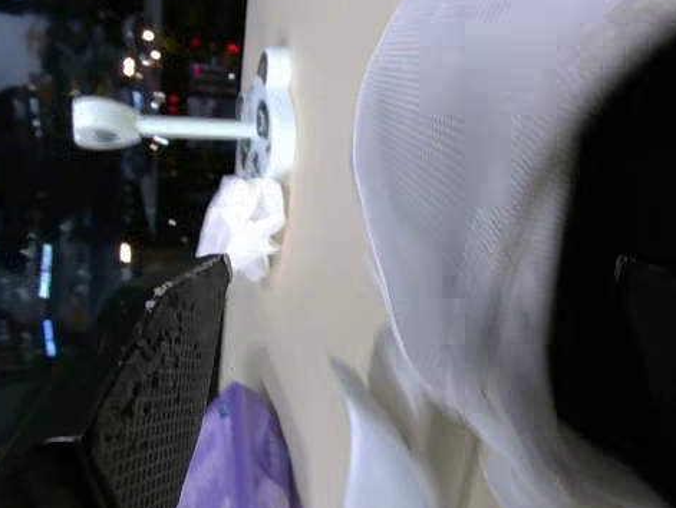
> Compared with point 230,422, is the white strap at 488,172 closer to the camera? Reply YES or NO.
YES
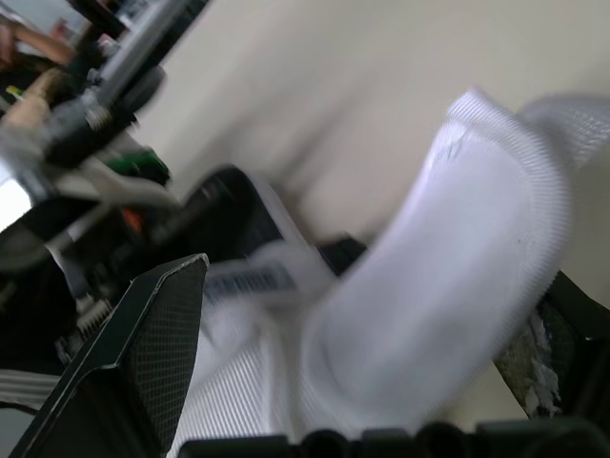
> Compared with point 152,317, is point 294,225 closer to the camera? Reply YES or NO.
NO
